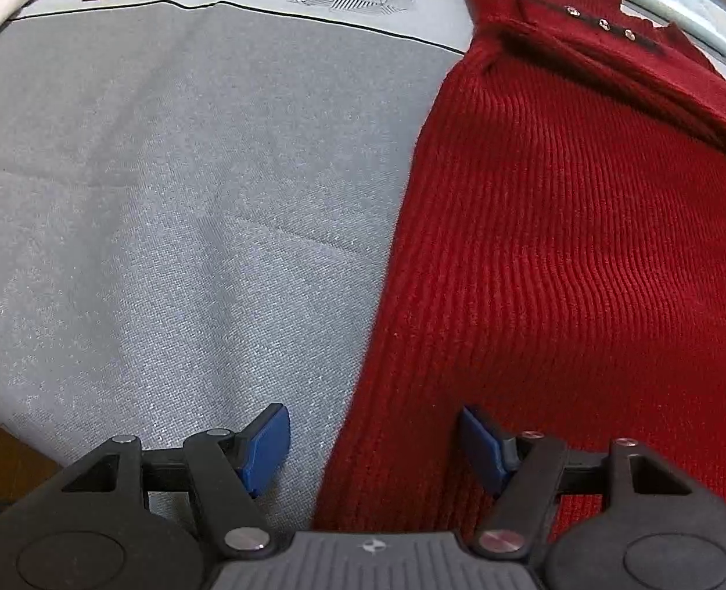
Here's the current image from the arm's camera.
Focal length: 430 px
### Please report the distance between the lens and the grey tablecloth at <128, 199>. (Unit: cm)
~21.0 centimetres

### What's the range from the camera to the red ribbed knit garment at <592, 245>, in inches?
~8.3 inches

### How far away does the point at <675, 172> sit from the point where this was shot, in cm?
~25.1 centimetres

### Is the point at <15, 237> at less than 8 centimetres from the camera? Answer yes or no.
no

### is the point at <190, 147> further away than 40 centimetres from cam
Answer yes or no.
no

